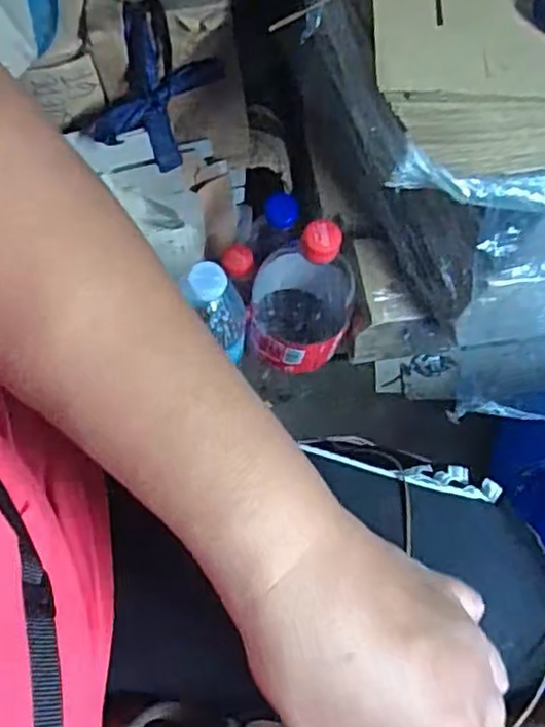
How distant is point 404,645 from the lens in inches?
8.66

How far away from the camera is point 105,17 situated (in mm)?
498

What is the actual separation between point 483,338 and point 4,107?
0.462 meters

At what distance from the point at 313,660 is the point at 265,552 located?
38 mm

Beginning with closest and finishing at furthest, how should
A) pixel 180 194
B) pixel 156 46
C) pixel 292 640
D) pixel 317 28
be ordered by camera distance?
pixel 292 640 < pixel 317 28 < pixel 156 46 < pixel 180 194

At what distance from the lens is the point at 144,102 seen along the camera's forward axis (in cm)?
54.0

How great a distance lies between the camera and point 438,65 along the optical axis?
1.289 feet

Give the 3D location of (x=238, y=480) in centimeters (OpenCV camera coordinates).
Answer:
(-1.1, 3.8, 21.4)

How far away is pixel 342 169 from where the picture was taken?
62.6 centimetres

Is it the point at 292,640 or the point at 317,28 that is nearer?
the point at 292,640

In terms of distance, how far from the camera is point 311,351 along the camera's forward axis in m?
0.645

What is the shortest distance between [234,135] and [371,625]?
1.643 ft

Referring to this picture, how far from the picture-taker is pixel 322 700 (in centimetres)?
21.3

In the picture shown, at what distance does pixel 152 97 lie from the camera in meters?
0.538

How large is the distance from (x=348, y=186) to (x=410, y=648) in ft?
1.576

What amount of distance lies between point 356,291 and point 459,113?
264 mm

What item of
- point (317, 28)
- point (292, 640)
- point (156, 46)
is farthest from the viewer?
point (156, 46)

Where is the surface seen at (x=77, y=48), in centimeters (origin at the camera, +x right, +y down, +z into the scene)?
(-14.3, -22.8, 50.7)

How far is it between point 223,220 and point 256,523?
0.514 m

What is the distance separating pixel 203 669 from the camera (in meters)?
0.301

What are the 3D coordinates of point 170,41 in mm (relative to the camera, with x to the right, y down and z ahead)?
(-77, -237, 520)

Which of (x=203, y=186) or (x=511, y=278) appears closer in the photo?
(x=511, y=278)
